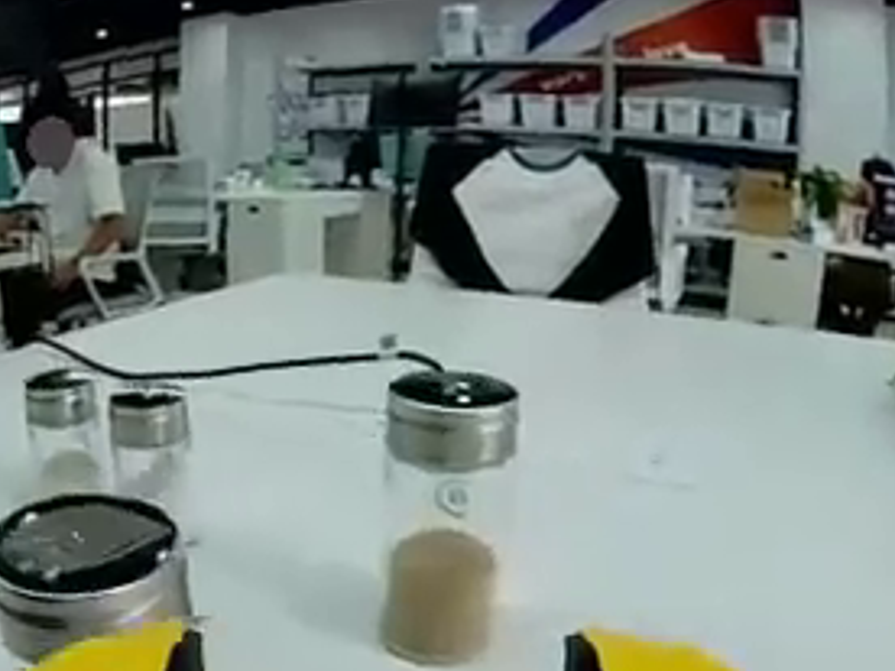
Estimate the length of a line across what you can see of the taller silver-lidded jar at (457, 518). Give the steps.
Actual size ≈ 5.1 cm
Edge pixels: (387, 516), (510, 520)
Apparent size = √((510 − 387)² + (520 − 516)²) = 123 px
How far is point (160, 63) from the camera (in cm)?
584.3
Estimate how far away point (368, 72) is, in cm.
555.0
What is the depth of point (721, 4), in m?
4.351
